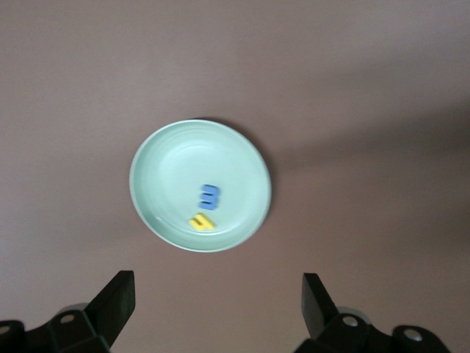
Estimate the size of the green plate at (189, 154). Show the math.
Real size: about 19.9 cm
Opposite edges: (130, 186), (270, 186)
Size in the image = 270 - 130 = 140 px
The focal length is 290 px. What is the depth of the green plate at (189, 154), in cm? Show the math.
Depth = focal length * real size / size in the image = 290 * 19.9 / 140 = 41.2 cm
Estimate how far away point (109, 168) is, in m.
0.43
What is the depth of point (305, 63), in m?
0.36
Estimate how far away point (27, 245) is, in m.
0.49
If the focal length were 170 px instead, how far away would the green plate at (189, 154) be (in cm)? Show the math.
Depth = focal length * real size / size in the image = 170 * 19.9 / 140 = 24.2 cm
